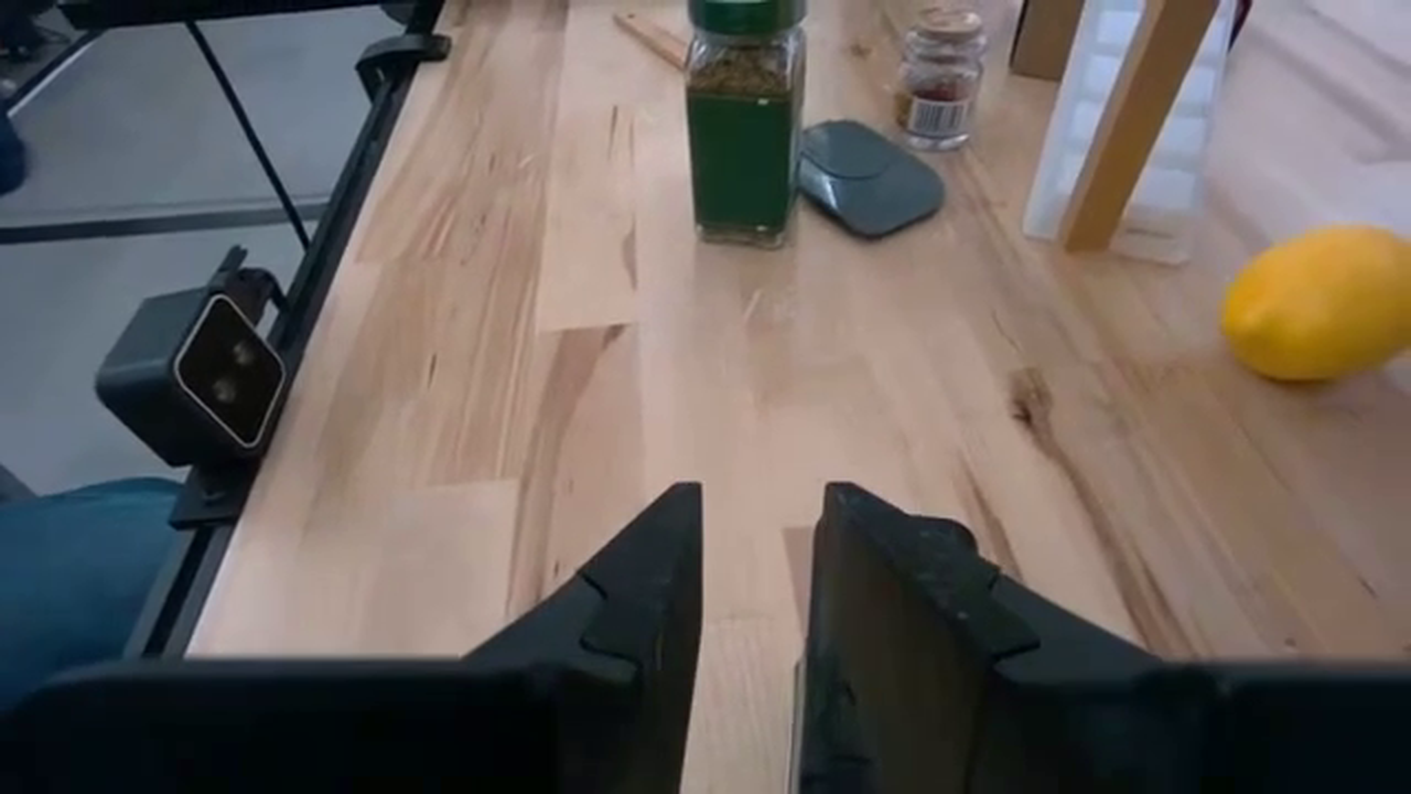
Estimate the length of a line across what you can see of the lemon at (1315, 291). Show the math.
Actual span ~ 5.1 cm
Edge pixels: (1315, 230), (1315, 380)
Apparent span = 380 - 230 = 150 px
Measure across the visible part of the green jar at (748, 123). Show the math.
Actual span ~ 4.5 cm
Edge pixels: (688, 123), (801, 123)
Apparent span = 801 - 688 = 113 px
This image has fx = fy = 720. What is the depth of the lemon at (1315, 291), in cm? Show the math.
Depth = focal length * actual span / apparent span = 720 * 5.1 / 150 = 24.5 cm
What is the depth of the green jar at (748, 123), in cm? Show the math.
Depth = focal length * actual span / apparent span = 720 * 4.5 / 113 = 28.7 cm
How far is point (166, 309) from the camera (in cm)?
24.4
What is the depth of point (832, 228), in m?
0.336
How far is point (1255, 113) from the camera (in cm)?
37.9
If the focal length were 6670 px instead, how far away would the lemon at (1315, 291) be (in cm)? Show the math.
Depth = focal length * actual span / apparent span = 6670 * 5.1 / 150 = 226.8 cm
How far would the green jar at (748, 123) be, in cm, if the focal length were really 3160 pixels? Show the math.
Depth = focal length * actual span / apparent span = 3160 * 4.5 / 113 = 125.8 cm
